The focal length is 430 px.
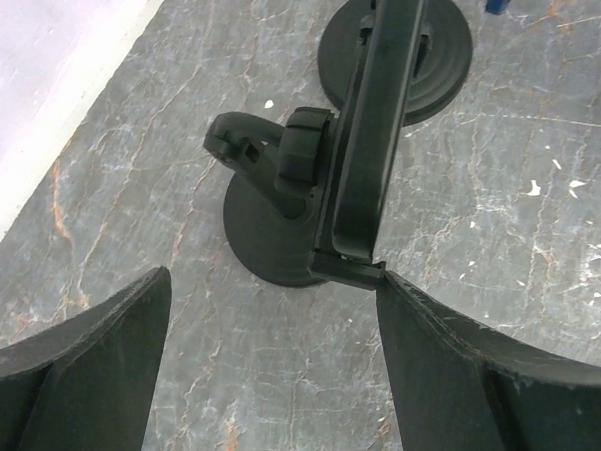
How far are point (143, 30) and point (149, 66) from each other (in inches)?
1.54

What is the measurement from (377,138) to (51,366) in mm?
101

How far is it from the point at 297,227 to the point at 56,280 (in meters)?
0.21

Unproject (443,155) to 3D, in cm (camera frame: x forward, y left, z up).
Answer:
(31.2, -10.1, 5.0)

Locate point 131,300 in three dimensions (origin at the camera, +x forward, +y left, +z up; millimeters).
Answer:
(109, 44, -19)

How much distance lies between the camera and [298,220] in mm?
309

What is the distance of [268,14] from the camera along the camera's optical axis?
1.195ft

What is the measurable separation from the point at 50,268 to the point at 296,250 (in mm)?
220

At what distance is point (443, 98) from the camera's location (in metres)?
0.31

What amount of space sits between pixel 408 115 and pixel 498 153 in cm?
6.7

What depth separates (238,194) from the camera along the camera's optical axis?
0.33 meters

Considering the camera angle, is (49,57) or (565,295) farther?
(49,57)

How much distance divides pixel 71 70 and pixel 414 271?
0.34 m

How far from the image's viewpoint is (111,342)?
93 mm

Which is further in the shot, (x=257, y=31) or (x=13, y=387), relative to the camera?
(x=257, y=31)

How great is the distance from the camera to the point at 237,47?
365 mm

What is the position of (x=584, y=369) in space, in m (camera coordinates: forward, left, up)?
(0.073, -0.047, -0.024)

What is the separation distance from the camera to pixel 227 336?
31.8 centimetres

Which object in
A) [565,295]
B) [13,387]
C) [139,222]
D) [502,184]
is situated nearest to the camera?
[13,387]

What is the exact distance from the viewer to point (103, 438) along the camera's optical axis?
8.8 centimetres

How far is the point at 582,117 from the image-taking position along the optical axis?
298mm

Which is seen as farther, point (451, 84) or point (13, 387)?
point (451, 84)

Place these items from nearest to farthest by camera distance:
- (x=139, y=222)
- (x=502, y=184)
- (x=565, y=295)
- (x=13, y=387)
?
(x=13, y=387) → (x=565, y=295) → (x=502, y=184) → (x=139, y=222)
